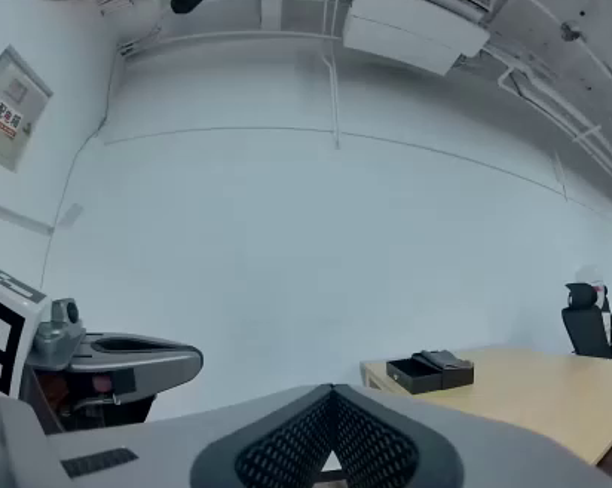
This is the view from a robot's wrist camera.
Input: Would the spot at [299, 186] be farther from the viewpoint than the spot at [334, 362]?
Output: yes
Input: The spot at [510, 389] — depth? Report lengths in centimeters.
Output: 45.1 centimeters
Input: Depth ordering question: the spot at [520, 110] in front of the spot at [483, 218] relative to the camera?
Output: no
